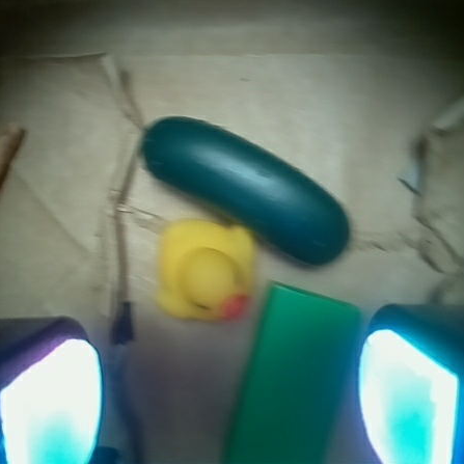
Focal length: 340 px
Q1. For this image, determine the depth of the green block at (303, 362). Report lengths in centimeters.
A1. Around 10.5 centimeters.

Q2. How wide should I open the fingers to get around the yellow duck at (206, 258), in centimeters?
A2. Probably around 2.9 centimeters.

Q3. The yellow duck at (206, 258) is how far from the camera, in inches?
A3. 3.9 inches, roughly.

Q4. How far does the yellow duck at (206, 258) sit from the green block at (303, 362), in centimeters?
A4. I get 4.5 centimeters.

